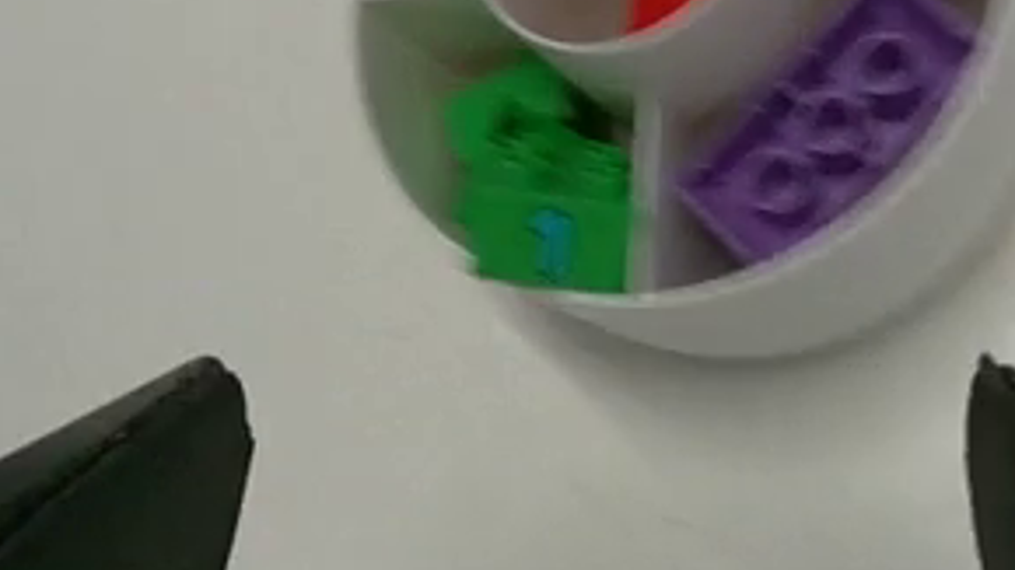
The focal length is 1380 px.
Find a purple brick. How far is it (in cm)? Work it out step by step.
Location: (845, 117)
Opposite edges: (722, 243), (943, 5)
Size in the image = √((943 − 722)² + (243 − 5)²) = 325 px
Physical size ≈ 6.5 cm
Depth = focal length × physical size ÷ size in the image = 1380 × 6.5 ÷ 325 = 27.6 cm
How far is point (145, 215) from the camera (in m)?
0.441
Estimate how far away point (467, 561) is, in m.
0.371
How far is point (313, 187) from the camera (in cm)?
42.1
